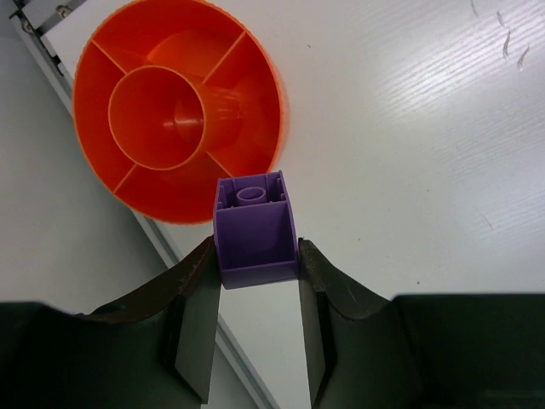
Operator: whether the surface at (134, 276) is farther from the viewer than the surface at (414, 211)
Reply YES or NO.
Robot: YES
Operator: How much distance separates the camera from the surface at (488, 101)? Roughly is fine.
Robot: 28 cm
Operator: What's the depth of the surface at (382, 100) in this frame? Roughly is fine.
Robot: 29 cm
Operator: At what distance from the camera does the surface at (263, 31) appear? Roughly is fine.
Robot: 29 cm
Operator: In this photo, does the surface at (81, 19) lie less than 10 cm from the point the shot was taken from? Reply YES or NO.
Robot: NO
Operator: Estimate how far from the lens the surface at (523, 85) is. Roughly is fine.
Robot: 27 cm
